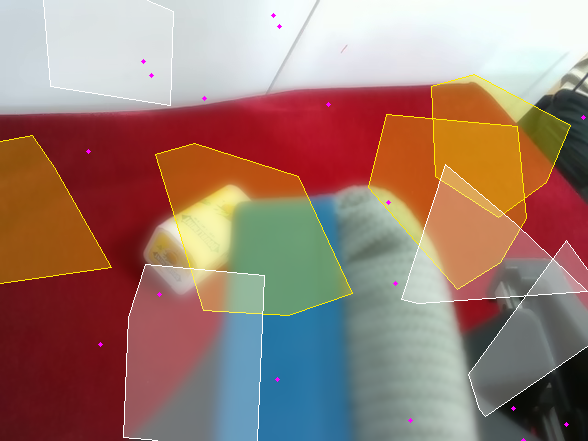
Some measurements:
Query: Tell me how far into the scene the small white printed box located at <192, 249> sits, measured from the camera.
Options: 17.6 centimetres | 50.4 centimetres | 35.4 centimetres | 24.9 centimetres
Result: 35.4 centimetres
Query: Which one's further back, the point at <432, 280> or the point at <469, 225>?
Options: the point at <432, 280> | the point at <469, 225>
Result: the point at <469, 225>
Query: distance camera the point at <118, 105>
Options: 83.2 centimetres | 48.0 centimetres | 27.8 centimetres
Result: 48.0 centimetres
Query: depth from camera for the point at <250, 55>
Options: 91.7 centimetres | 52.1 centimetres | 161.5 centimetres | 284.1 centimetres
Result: 52.1 centimetres
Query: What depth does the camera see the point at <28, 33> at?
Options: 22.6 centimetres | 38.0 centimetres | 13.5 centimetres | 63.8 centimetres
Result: 38.0 centimetres
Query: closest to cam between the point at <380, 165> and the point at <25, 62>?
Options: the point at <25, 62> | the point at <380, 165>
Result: the point at <25, 62>
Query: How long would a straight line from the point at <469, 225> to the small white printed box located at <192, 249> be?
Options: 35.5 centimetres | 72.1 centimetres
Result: 35.5 centimetres
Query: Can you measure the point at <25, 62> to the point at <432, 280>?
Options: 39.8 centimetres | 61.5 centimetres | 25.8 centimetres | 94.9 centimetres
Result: 39.8 centimetres
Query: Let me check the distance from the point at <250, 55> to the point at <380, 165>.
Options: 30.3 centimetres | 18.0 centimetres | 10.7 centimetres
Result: 18.0 centimetres
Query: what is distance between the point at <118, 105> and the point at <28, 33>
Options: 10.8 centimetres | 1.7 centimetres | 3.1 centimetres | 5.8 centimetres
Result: 10.8 centimetres
